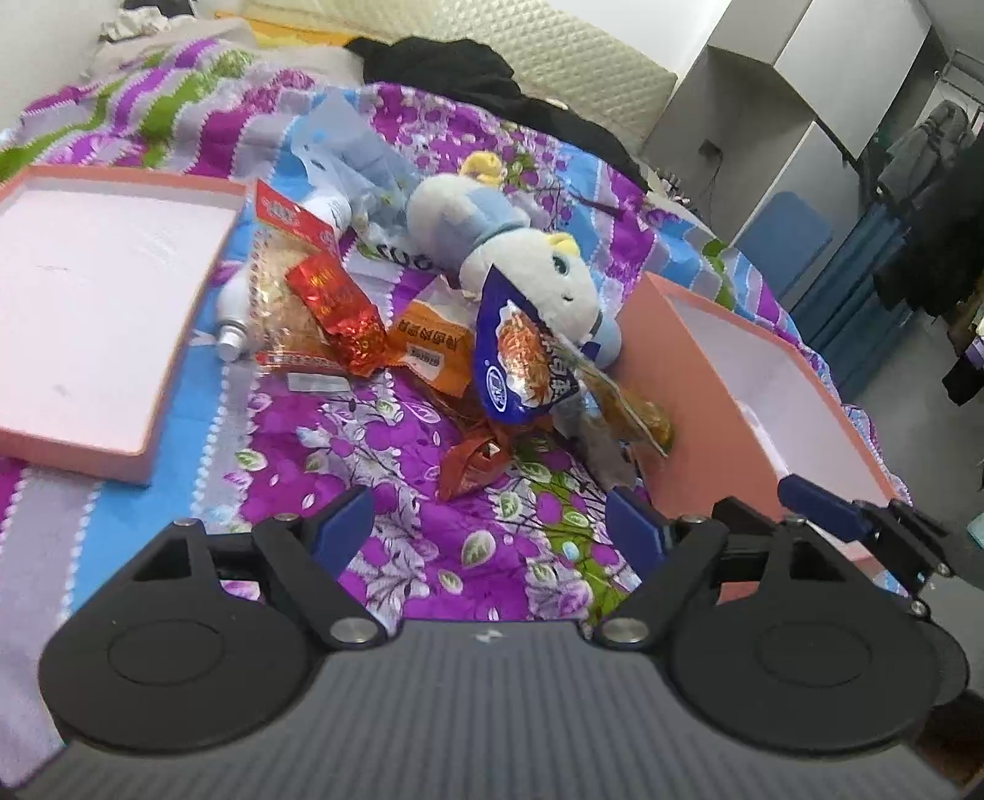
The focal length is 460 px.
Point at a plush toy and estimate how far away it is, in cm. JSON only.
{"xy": [462, 220], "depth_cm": 40.9}
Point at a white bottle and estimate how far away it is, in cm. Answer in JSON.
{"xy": [234, 295], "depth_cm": 27.8}
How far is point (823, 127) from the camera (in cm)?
137.1
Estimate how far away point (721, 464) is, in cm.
31.1
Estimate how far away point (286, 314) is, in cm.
29.4
